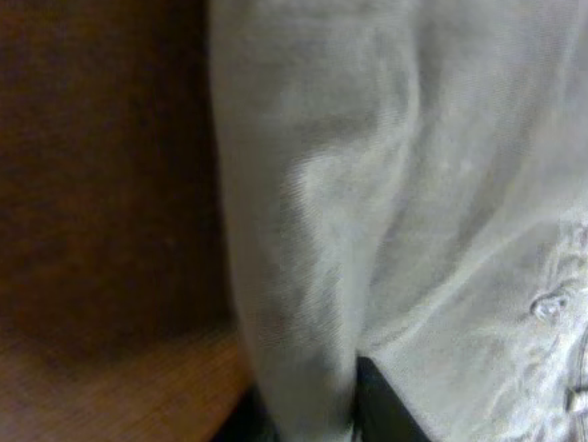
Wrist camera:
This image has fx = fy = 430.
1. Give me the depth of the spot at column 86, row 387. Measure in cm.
9.2 cm.
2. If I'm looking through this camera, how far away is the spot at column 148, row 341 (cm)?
9.7 cm.
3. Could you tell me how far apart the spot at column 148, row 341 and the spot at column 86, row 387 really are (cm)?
1.5 cm.
